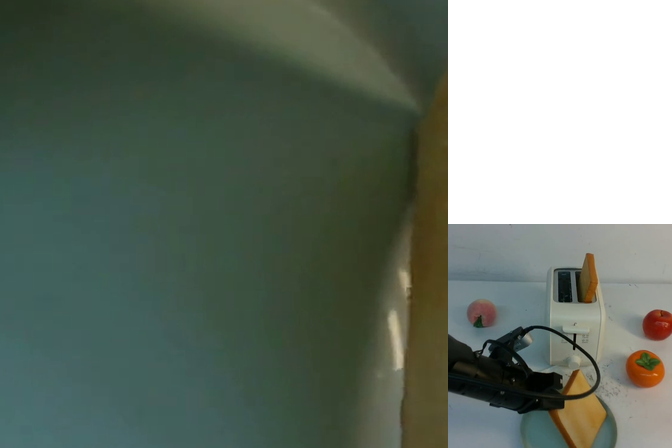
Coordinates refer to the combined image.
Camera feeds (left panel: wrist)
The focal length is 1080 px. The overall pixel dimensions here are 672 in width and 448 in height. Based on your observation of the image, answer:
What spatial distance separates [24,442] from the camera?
0.159m

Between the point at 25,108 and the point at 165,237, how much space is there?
3.1 cm

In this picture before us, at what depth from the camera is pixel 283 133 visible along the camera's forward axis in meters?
0.193

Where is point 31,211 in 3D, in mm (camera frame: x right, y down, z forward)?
(-28, -2, 161)

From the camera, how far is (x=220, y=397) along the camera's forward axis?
18.2 centimetres

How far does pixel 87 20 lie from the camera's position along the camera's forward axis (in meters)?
0.167

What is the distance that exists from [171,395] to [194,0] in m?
0.065

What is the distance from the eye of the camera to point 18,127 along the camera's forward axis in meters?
0.160

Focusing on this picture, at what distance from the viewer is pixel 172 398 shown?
0.176m

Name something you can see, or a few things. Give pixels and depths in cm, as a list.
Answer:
- plate [72,292]: 16.4 cm

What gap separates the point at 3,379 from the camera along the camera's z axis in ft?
0.518

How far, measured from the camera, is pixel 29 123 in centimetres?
16.1

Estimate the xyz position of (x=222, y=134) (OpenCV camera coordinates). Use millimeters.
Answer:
(0, -15, 183)

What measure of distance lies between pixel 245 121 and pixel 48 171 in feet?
0.131
